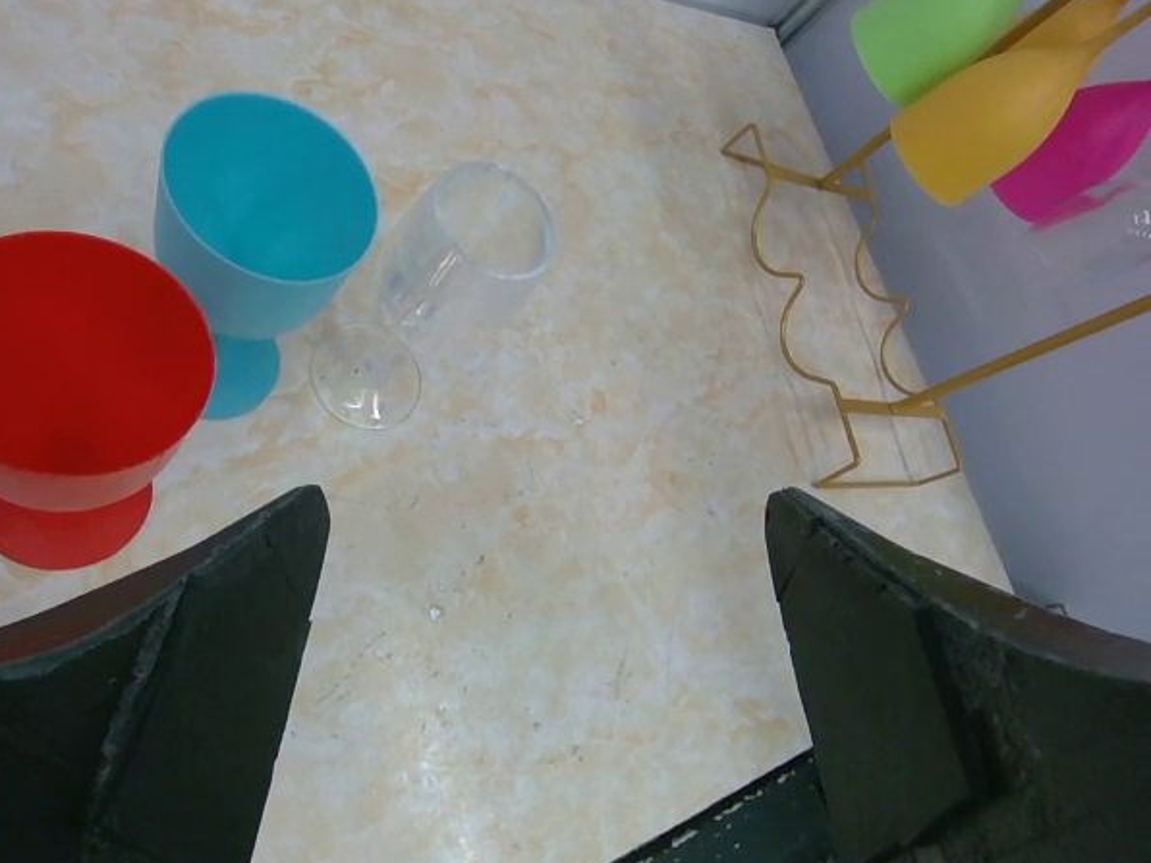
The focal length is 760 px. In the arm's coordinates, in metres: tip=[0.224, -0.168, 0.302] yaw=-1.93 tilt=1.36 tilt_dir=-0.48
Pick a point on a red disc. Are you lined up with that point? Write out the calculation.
Red disc: at (37, 539)
Going straight down, the gripper lands at: (273, 671)
Error right in the image ≈ -0.116 m
Error up in the image ≈ 0.049 m
Image right, in the arm's axes = (cos(yaw), sin(yaw)) = (cos(-1.93), sin(-1.93)) = (-0.352, -0.936)
Image up, in the arm's axes = (-sin(yaw), cos(yaw)) = (0.936, -0.352)
Move = error right × image right + error up × image up = -0.116 × (-0.352, -0.936) + 0.049 × (0.936, -0.352) = (0.087, 0.091) m
Goal = tip + move = (0.224, -0.168) + (0.087, 0.091) = (0.311, -0.077) m
Distance to move = √(0.087² + 0.091²) = 0.126 m
Lined up (within 0.02 m)? 0.126 ≥ 0.02, so no
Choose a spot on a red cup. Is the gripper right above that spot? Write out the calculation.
Red cup: at (66, 365)
Going straight down, the gripper lands at: (273, 671)
Error right in the image ≈ -0.111 m
Error up in the image ≈ 0.091 m
Image right, in the arm's axes = (cos(yaw), sin(yaw)) = (cos(-1.93), sin(-1.93)) = (-0.352, -0.936)
Image up, in the arm's axes = (-sin(yaw), cos(yaw)) = (0.936, -0.352)
Move = error right × image right + error up × image up = -0.111 × (-0.352, -0.936) + 0.091 × (0.936, -0.352) = (0.124, 0.072) m
Goal = tip + move = (0.224, -0.168) + (0.124, 0.072) = (0.348, -0.096) m
Distance to move = √(0.124² + 0.072²) = 0.143 m
Lined up (within 0.02 m)? 0.143 ≥ 0.02, so no
